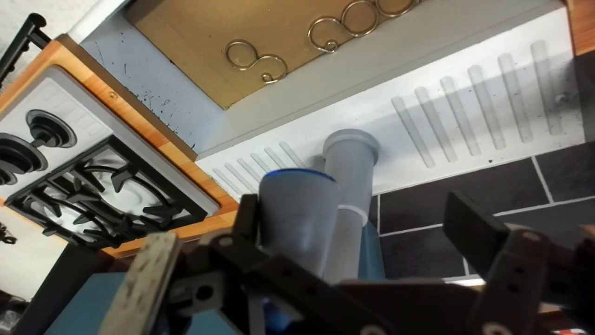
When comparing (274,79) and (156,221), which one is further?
(156,221)

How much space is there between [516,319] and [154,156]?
0.372 m

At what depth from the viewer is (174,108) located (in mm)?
394

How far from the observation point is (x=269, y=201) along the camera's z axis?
148 millimetres

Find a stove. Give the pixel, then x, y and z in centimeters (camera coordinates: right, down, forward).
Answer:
(102, 177), at (-23.5, 1.1, 41.1)

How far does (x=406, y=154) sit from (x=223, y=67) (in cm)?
23.5

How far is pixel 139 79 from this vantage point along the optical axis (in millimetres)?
369

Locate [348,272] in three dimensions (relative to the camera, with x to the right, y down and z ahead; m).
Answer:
(0.035, 0.070, 0.230)

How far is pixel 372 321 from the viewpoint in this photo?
0.234ft

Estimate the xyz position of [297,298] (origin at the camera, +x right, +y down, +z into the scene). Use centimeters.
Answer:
(0.0, 3.1, 8.0)

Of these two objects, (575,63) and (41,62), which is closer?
(575,63)

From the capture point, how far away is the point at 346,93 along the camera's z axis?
10.69 inches

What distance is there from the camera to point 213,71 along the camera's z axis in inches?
15.93

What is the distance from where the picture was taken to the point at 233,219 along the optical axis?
1.507ft

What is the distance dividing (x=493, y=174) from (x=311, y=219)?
0.662 ft

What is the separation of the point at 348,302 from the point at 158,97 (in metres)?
0.365

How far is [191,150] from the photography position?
39.2 centimetres

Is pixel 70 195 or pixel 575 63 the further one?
pixel 70 195
